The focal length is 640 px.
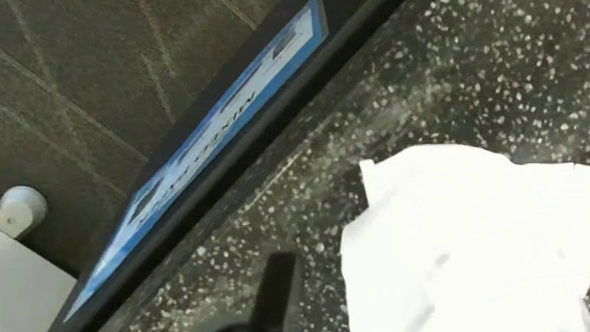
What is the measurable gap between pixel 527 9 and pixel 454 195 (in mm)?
65

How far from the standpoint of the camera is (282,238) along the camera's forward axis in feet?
0.767

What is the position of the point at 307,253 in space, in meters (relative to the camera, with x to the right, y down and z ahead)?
(0.005, 0.033, 0.236)

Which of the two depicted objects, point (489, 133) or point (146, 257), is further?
point (146, 257)

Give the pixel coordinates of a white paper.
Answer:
(477, 254)

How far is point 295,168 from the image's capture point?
223mm

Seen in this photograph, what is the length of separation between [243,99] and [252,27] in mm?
550

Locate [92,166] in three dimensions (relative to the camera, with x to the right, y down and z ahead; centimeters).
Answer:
(-35.0, 0.1, 114.3)

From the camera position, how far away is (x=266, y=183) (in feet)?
0.742

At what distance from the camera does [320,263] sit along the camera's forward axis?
238mm

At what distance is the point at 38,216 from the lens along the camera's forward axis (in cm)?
115.6

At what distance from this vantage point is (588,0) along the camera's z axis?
198 mm

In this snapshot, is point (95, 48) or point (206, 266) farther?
point (95, 48)

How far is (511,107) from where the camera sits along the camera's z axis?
0.213 m

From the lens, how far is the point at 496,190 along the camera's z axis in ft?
0.692

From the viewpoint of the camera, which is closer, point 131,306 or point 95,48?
point 131,306

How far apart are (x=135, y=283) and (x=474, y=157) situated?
31.3 cm

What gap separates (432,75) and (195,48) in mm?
881
